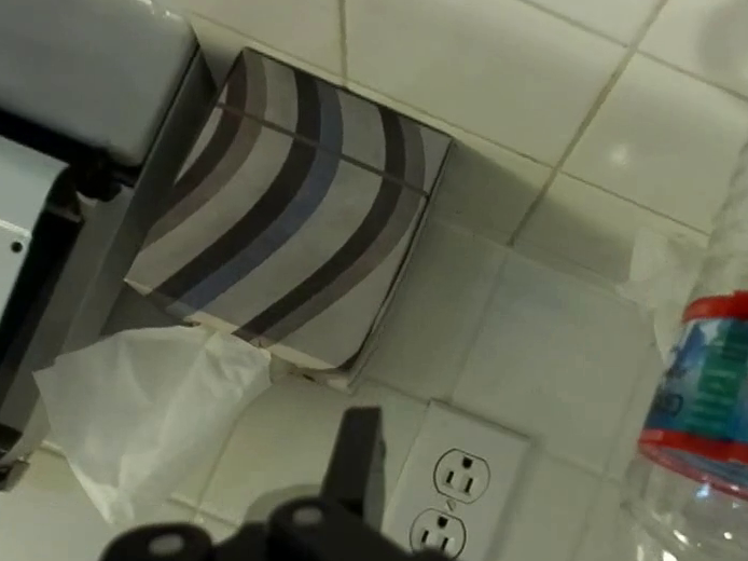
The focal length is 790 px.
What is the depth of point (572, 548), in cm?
48.6
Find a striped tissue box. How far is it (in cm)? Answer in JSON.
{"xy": [272, 256], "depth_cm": 38.0}
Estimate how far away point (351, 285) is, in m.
0.38
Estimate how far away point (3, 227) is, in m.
0.36
